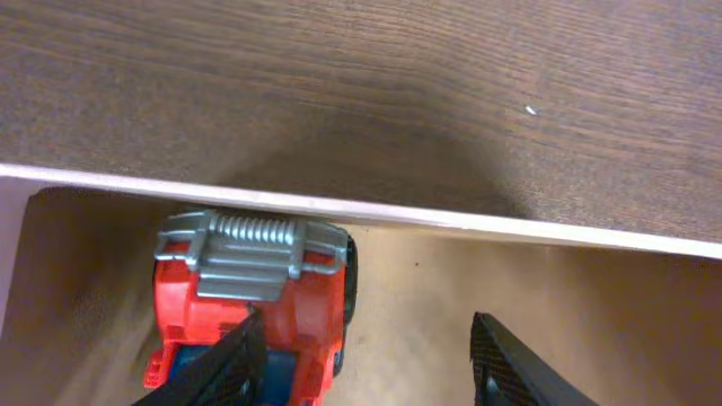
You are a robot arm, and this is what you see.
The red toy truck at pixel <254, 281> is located 35mm from the end effector's fingertips.
